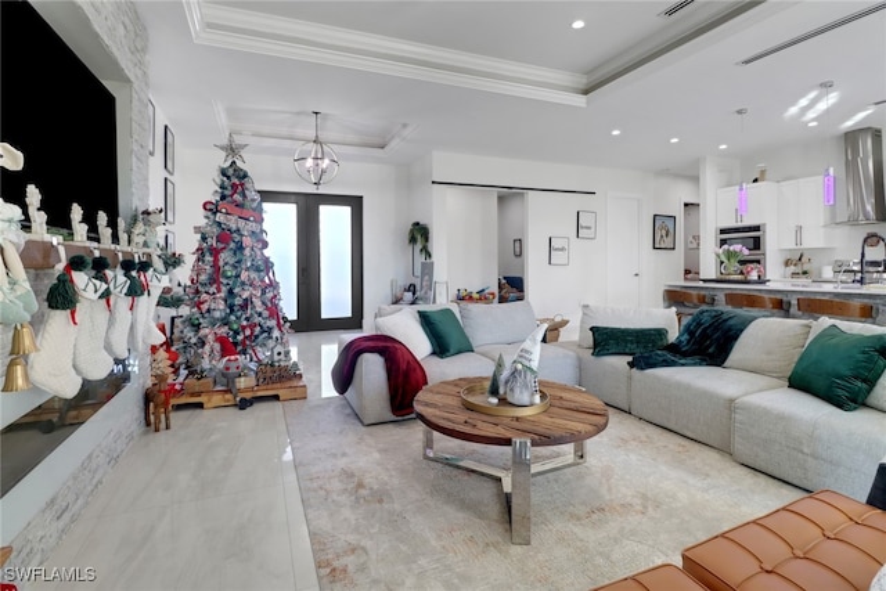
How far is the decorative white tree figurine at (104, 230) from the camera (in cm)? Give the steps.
Opposite edges: (101, 210), (107, 245)
Physical size ≈ 18.4 cm
Size in the image = √((107 − 101)² + (245 − 210)²) = 36 px
Focal length ≈ 460 px
Depth = focal length × physical size / size in the image = 460 × 18.4 / 36 = 235.1 cm
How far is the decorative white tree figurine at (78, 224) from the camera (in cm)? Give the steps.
Opposite edges: (76, 203), (81, 241)
Physical size ≈ 16.9 cm
Size in the image = √((81 − 76)² + (241 − 203)²) = 38 px
Depth = focal length × physical size / size in the image = 460 × 16.9 / 38 = 204.6 cm
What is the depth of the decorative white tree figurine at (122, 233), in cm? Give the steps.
Opposite edges: (120, 216), (123, 246)
Physical size ≈ 17.3 cm
Size in the image = √((123 − 120)² + (246 − 216)²) = 30 px
Depth = focal length × physical size / size in the image = 460 × 17.3 / 30 = 265.3 cm
